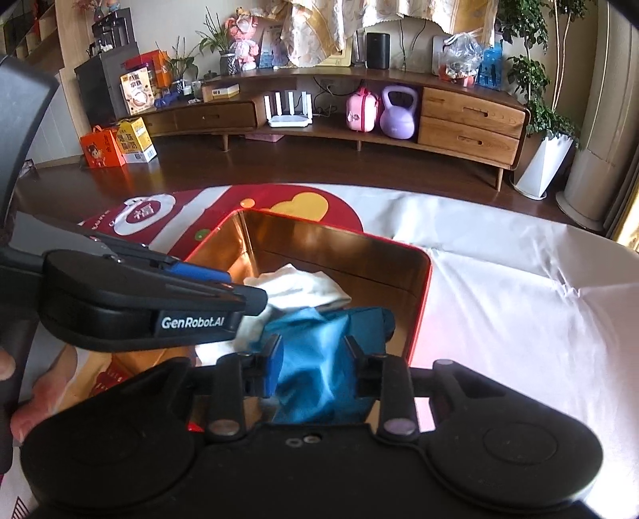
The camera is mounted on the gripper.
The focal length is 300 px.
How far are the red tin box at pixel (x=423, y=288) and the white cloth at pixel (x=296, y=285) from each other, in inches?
3.7 in
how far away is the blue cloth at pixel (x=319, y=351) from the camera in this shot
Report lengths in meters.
0.181 m
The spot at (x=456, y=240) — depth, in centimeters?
31.6 cm
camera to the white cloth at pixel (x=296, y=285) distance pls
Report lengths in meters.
0.229 m
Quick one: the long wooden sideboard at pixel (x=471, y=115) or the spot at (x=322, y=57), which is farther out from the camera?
the spot at (x=322, y=57)
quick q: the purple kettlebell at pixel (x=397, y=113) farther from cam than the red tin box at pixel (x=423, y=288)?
yes
